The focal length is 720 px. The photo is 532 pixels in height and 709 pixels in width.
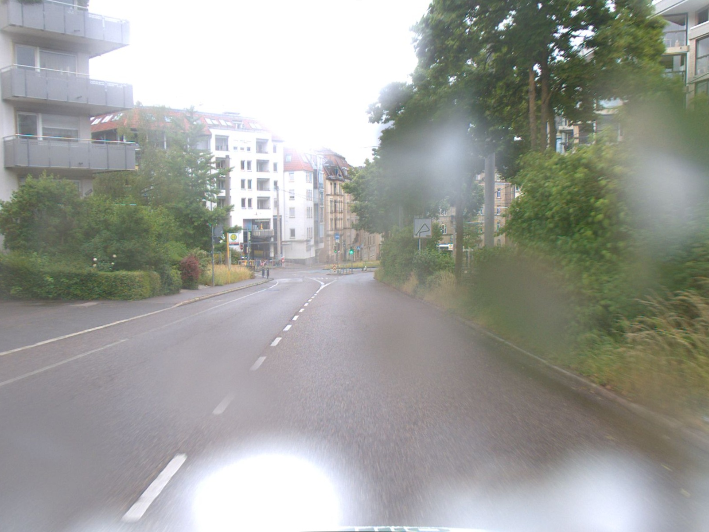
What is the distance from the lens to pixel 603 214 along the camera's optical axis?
9071 mm

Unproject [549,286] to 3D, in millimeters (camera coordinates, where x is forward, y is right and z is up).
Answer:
(11281, 3072, -307)

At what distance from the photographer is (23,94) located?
3054 centimetres

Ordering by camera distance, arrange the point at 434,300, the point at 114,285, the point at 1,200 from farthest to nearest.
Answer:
1. the point at 1,200
2. the point at 114,285
3. the point at 434,300

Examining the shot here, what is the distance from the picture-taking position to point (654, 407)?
7065mm

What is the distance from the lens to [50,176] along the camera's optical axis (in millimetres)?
33056

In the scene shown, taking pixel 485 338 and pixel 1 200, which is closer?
pixel 485 338

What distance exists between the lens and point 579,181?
9.27 meters

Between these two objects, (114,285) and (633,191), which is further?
(114,285)

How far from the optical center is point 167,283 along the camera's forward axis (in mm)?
32266

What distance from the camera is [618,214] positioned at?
916 centimetres

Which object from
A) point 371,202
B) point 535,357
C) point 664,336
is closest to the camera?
point 664,336

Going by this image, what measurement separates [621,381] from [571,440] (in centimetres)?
224

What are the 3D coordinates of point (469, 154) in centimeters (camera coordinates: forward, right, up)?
(2604, 421, 389)

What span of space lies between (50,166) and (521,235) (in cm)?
2495

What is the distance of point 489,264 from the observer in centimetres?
1848

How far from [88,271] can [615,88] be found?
21.2 m

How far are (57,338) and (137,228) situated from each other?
14.1m

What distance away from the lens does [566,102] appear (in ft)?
49.4

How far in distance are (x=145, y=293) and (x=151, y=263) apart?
1.82 metres

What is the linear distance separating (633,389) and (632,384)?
87mm

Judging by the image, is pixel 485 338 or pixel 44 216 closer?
pixel 485 338

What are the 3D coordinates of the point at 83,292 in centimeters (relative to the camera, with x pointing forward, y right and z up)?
(2756, -1043, -98)
